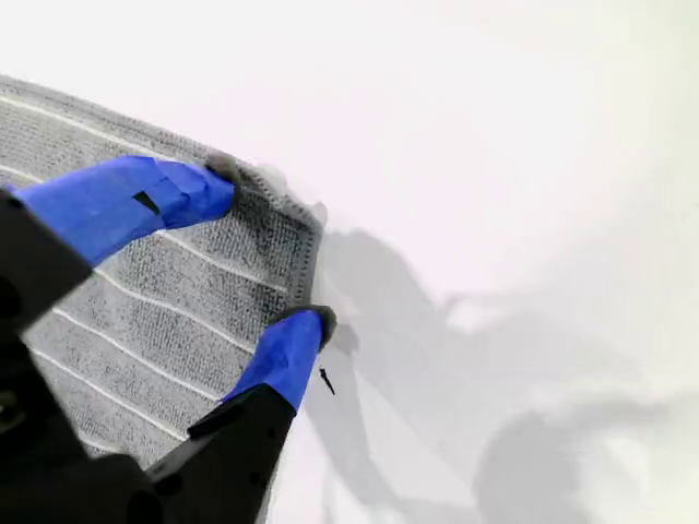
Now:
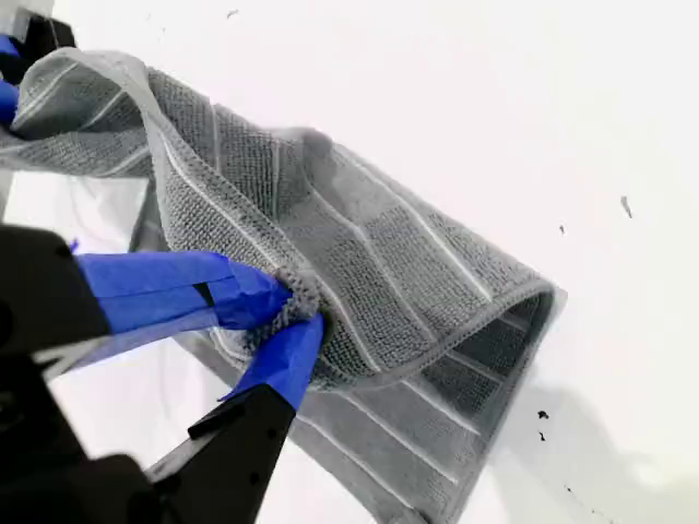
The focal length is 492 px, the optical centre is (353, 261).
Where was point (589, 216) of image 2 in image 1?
hidden
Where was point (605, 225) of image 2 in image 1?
hidden
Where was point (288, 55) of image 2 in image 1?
out of view
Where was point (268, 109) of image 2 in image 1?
out of view
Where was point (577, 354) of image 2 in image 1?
[305, 485]
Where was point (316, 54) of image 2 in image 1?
out of view
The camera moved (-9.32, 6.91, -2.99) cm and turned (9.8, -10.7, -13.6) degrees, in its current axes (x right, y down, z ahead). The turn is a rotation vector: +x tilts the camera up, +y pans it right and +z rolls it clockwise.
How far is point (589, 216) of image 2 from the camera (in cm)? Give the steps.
Match in image 1: hidden, so can't triangulate
Estimated depth ≈ 19.1 cm
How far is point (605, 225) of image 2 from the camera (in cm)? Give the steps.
Match in image 1: hidden, so can't triangulate
Estimated depth ≈ 18.8 cm
